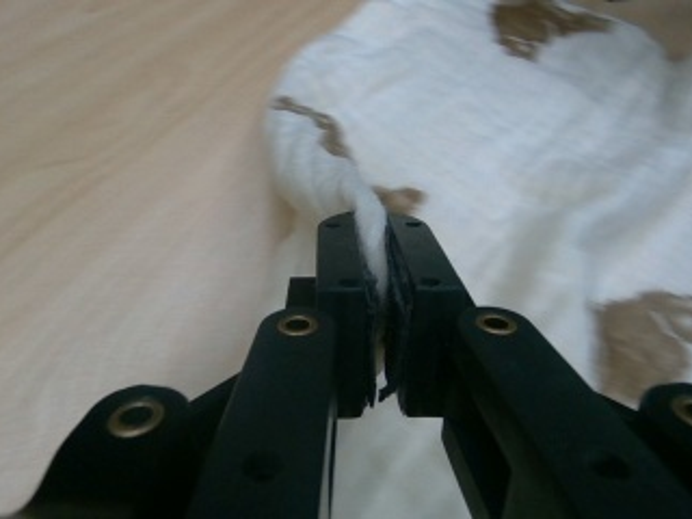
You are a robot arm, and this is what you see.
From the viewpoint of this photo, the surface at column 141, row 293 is one hundred sixty-one millimetres away.
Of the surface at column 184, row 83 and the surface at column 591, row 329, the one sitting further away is the surface at column 184, row 83.
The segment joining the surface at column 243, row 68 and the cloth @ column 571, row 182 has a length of one hundred fifty-five millimetres.
